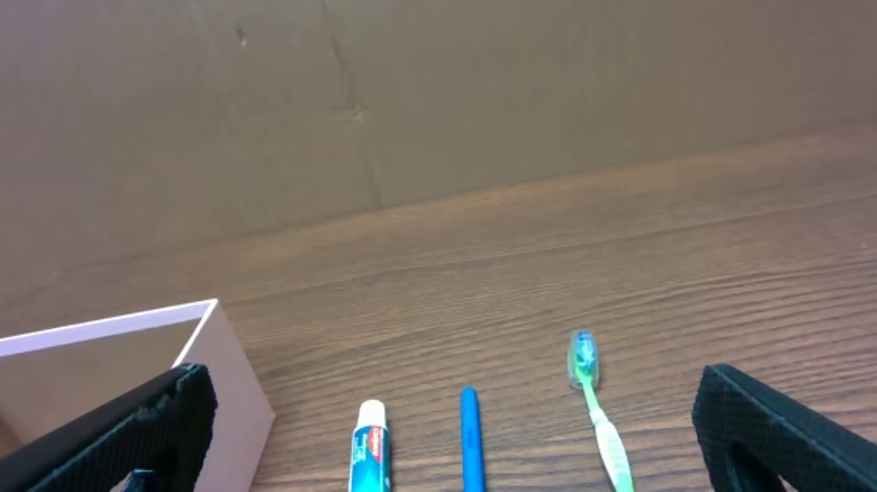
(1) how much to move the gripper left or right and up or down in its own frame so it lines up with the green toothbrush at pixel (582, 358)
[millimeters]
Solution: 85 millimeters right, 151 millimeters down
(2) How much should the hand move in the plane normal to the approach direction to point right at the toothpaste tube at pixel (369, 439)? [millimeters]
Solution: 46 millimeters left, 175 millimeters down
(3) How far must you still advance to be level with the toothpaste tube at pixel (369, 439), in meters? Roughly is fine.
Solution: 0.14 meters
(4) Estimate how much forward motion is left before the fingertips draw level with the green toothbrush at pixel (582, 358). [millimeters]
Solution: 184 millimeters
